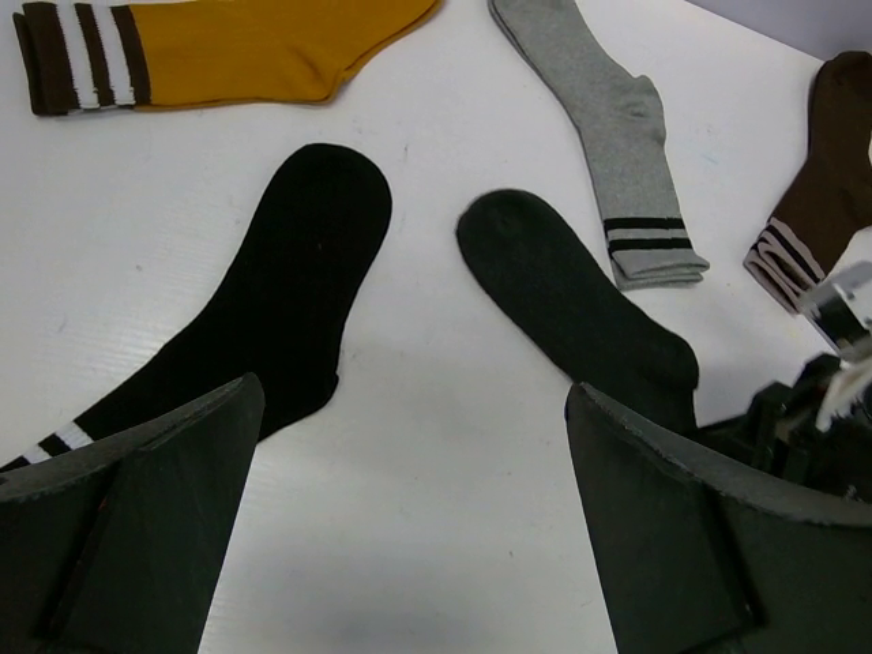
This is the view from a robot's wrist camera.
A pointer held at the mustard-yellow sock at (200, 53) should indicate the black sock at (525, 255). Which way in the image does it aim horizontally, right or left? right
In a mirrored, selfie-style preview of this shot, which way from the black sock at (525, 255) is the mustard-yellow sock at (200, 53): right or left? right
In pixel coordinates where y counts downward from the top row, which of the mustard-yellow sock at (200, 53) or the black sock at (525, 255) has the smaller y value? the mustard-yellow sock
